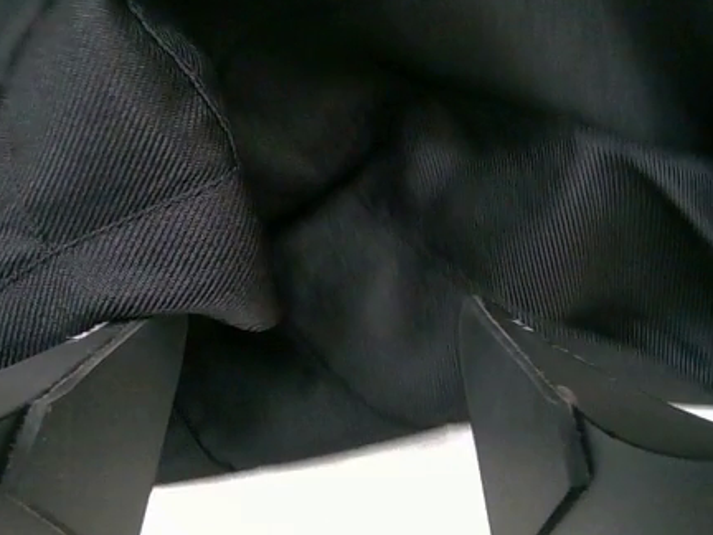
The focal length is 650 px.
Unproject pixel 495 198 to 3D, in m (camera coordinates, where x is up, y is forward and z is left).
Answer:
(0.018, 0.172, -0.037)

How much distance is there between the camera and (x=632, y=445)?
7.0 centimetres

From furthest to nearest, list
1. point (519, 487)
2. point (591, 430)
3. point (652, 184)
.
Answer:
point (652, 184) → point (519, 487) → point (591, 430)

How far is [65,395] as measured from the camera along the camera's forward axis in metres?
0.094

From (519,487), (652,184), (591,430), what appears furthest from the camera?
(652,184)

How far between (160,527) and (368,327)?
0.097m

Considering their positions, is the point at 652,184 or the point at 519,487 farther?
the point at 652,184

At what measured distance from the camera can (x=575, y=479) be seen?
0.085 meters

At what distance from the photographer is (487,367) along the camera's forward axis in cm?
13.4

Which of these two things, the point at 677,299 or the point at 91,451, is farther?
the point at 677,299

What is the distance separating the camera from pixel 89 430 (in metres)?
0.105

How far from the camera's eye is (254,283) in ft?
0.453

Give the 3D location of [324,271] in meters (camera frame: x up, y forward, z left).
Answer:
(-0.001, 0.183, 0.009)

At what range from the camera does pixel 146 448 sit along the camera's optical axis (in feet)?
0.450

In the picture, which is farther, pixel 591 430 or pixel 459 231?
pixel 459 231

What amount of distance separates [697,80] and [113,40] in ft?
0.440

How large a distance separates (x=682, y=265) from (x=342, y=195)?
9.1 cm

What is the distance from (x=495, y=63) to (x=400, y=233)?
5.2cm

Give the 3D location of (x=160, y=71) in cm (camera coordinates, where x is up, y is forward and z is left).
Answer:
(4.0, 13.0, 4.0)

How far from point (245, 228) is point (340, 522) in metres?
0.108

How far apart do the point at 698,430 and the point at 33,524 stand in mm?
85

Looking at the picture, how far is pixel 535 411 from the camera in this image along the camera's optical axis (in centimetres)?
10.1

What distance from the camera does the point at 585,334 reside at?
172mm
